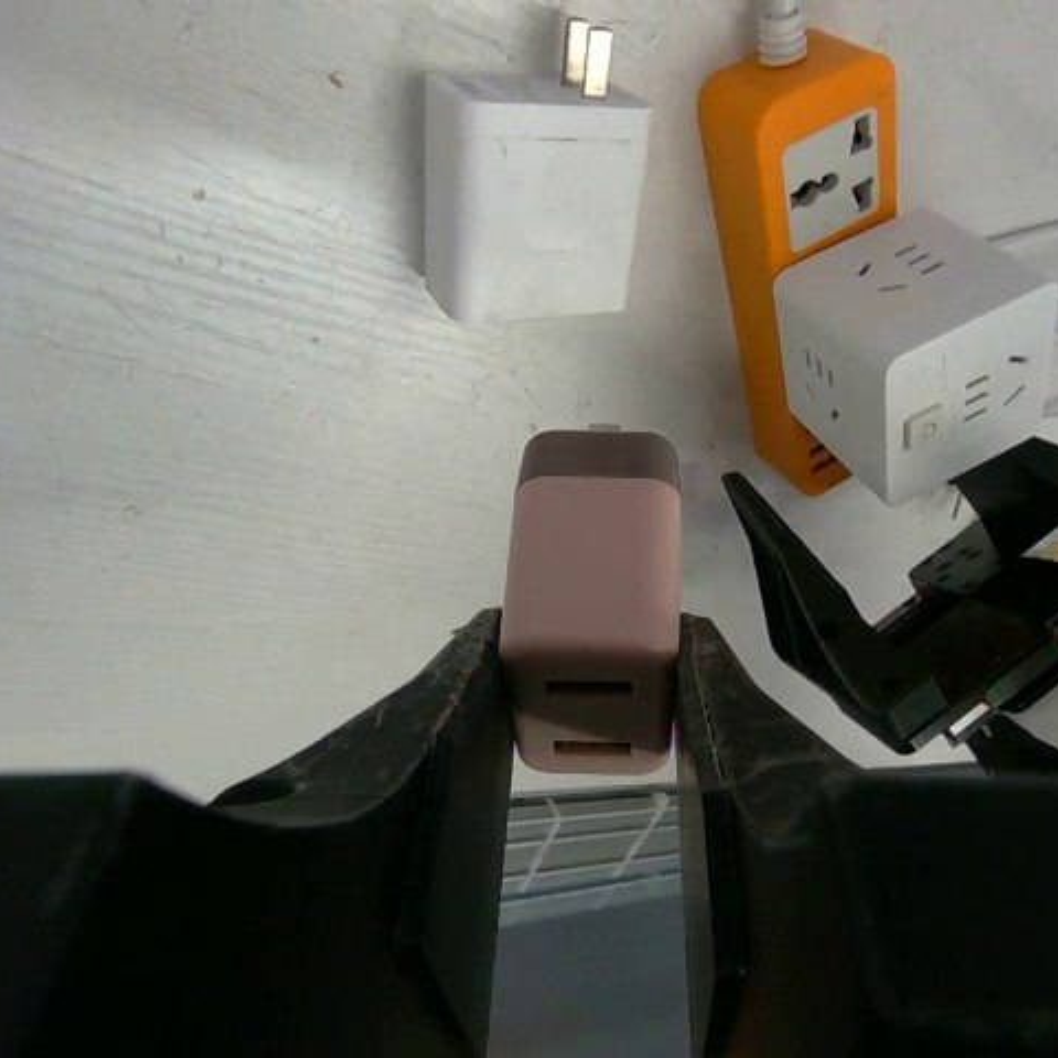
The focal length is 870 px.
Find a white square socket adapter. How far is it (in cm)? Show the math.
Location: (915, 325)
Edge pixels: (792, 410), (1057, 285)
Size in pixels = √((1057 - 792)² + (410 - 285)²) = 293 px
Real size ≈ 8.7 cm
Distance from the camera = focal length × real size / size in pixels = 870 × 8.7 / 293 = 25.8 cm
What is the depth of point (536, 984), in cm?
58.1
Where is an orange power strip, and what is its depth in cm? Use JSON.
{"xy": [759, 111], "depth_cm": 23.8}
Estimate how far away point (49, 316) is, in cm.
21.0
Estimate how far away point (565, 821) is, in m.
0.467
